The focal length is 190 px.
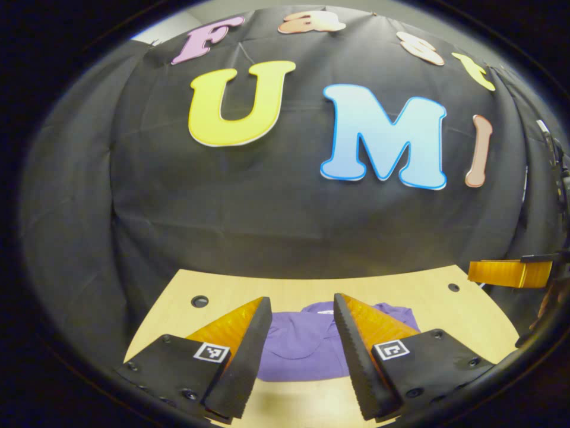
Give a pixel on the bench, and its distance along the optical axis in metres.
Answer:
(289, 291), 0.551 metres

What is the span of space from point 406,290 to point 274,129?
690 millimetres

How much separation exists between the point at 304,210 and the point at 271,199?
0.311ft

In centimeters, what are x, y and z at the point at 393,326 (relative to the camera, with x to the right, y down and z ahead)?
(6.1, 7.4, 7.8)

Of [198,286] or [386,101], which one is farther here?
[198,286]

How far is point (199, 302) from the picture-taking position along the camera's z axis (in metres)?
0.471

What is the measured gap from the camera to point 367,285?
547mm

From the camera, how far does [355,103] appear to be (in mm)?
376

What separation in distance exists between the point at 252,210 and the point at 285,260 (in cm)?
20.5

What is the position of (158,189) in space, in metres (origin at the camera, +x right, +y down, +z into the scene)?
(-0.408, -0.092, 0.510)

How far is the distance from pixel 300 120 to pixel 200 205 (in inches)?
15.08

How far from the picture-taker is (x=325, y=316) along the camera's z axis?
1.405ft

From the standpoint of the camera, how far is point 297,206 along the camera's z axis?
50.6 centimetres

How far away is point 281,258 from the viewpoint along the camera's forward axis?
57.3 centimetres

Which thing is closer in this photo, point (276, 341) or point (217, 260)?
point (276, 341)

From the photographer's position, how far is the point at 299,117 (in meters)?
0.414

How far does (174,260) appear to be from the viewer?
0.617 m
